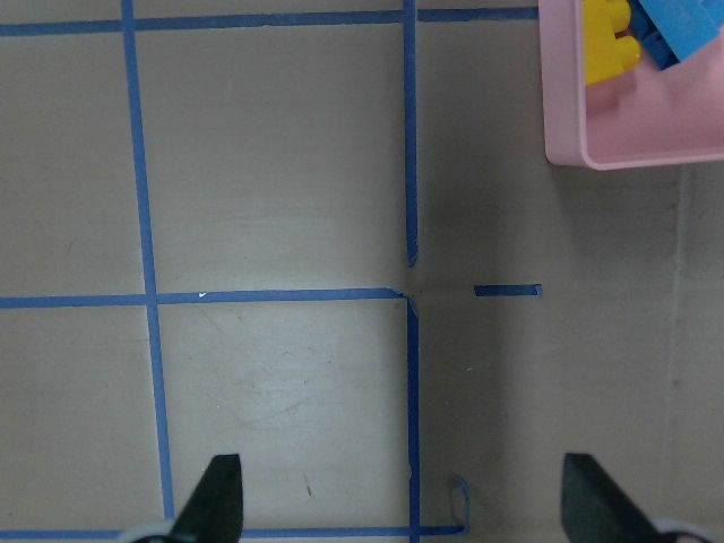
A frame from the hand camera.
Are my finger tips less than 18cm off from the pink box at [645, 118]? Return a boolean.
false

